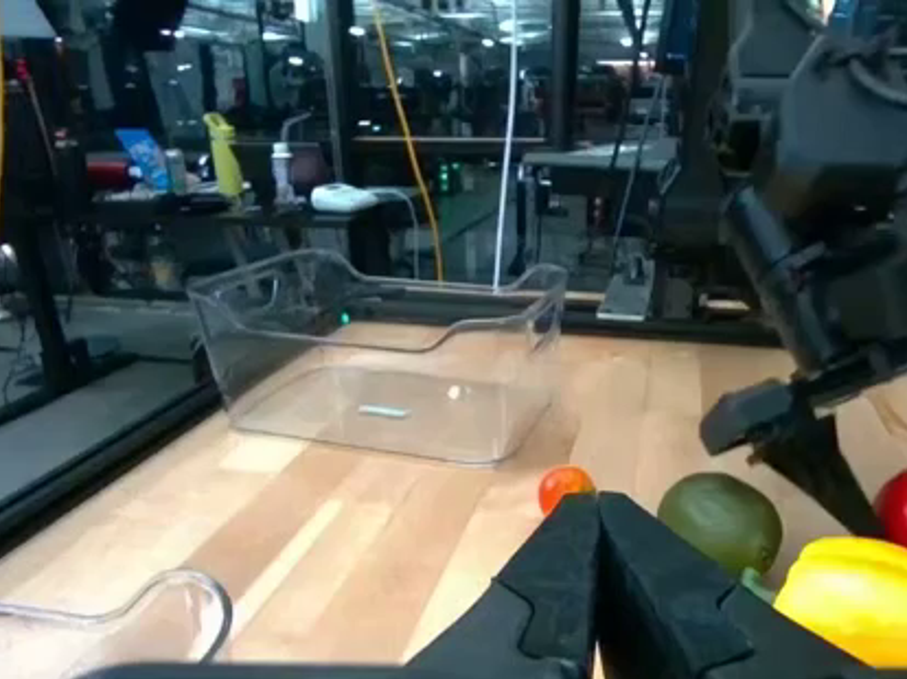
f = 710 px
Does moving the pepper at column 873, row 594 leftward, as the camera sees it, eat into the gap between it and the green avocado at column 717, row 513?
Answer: Yes
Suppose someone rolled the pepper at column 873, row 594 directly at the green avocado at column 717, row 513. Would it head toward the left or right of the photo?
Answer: Left
